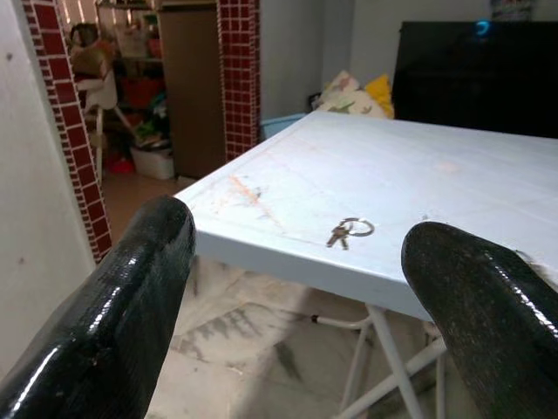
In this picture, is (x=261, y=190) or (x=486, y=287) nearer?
(x=486, y=287)

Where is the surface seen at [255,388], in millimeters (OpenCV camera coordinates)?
(-72, 507, 991)

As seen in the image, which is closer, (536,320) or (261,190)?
(536,320)

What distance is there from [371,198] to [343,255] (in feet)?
0.533

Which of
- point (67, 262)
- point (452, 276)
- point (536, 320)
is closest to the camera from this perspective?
point (536, 320)

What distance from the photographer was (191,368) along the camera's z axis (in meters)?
1.054

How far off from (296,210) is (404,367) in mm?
398

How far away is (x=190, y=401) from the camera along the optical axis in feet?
3.140

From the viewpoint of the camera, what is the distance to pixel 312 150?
75.5 cm

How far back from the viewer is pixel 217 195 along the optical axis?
0.528m

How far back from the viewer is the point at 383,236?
433mm

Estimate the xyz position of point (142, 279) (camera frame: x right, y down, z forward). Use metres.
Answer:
(-0.026, 0.013, 0.066)

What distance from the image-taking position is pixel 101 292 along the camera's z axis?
0.061 m

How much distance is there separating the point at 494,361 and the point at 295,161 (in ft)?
2.067

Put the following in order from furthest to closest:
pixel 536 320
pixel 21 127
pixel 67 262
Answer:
1. pixel 67 262
2. pixel 21 127
3. pixel 536 320

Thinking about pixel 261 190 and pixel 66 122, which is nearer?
pixel 261 190

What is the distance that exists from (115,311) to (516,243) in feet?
1.578

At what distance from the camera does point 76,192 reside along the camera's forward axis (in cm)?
85.8

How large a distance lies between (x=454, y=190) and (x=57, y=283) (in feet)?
3.006

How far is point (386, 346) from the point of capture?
62.6 cm

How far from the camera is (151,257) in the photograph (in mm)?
71

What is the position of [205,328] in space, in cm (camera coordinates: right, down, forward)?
(-25.8, 40.9, 119.6)

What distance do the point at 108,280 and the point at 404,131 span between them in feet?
3.077
